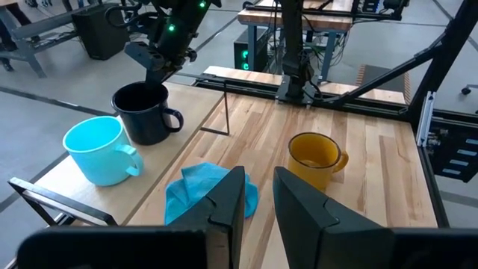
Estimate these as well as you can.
- Is the small teal mug located at (108, 160) too wide to fit between gripper fingers opened all the way to 10 centimeters? (Y/N)
= N.
- With the small teal mug located at (108, 160) as the goal, is the required motion of the blue-teal cloth located at (203, 175) to the left or to the right in the image?
= left
- Hey, the place where the black mug located at (140, 103) is: how would the blue-teal cloth located at (203, 175) have to move to get there, in the camera's left/right, up/down and forward/back? In cm, please.
= left by 11.1 / up by 15.5 / back by 9.0
- Look at the small teal mug located at (108, 160). Is the blue-teal cloth located at (203, 175) farther from the camera than that, or closer?
= farther
- With the black mug located at (140, 103) as the fixed target, is the amber-yellow mug located at (317, 159) moved down or up in the image?
= up
- If the amber-yellow mug located at (317, 159) were picked up and set down at the blue-teal cloth located at (203, 175), which way would it have moved across the image: left or right?
= left
- Okay, so there's the small teal mug located at (108, 160). Is the amber-yellow mug located at (317, 159) farther from the camera than that, or closer?
= farther
